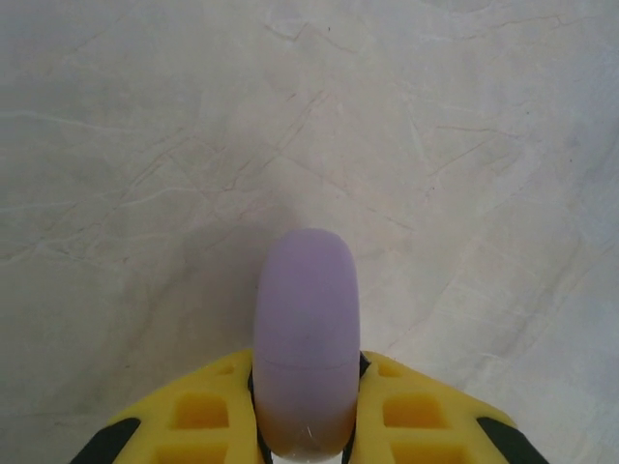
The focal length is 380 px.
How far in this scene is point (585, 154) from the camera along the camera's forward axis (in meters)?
0.208

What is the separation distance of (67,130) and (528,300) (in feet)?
0.652

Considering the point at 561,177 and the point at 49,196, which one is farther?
the point at 561,177

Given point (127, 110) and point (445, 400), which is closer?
point (445, 400)

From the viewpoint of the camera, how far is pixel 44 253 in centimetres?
7.8

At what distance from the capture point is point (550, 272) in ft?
0.639

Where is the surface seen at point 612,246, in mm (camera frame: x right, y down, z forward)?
(194, 9, 236)

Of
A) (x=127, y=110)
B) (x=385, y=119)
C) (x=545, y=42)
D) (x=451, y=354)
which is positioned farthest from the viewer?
(x=545, y=42)

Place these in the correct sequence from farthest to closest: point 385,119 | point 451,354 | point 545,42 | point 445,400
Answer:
point 545,42 → point 451,354 → point 385,119 → point 445,400

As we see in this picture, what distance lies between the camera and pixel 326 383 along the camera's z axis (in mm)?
62

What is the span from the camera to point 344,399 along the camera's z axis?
0.064 meters

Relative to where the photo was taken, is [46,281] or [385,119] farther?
[385,119]

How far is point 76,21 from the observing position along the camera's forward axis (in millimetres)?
79

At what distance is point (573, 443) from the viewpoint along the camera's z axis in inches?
8.71

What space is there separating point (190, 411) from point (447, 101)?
0.441 feet

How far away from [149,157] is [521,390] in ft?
0.650

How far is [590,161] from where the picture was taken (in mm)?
212

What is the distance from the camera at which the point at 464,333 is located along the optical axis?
0.158 metres

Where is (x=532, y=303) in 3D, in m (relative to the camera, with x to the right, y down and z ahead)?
(0.113, 0.035, 0.186)

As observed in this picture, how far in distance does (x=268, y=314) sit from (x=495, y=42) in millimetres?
158

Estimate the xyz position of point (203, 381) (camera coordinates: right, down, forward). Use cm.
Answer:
(-1.9, 2.8, 7.2)

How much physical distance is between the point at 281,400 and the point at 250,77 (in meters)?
0.079

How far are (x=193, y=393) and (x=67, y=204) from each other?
48mm
